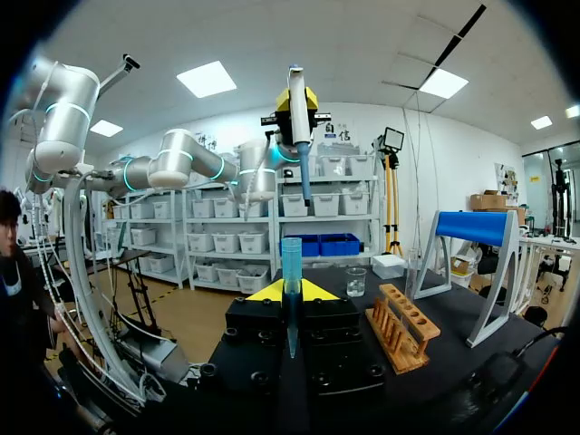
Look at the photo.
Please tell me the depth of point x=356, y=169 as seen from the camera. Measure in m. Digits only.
1.979

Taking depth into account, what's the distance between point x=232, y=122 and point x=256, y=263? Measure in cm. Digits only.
212.1

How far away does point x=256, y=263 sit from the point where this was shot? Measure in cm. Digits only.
233.5

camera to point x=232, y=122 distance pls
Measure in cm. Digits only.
265.1

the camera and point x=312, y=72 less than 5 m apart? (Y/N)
Y.

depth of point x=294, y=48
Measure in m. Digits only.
1.414

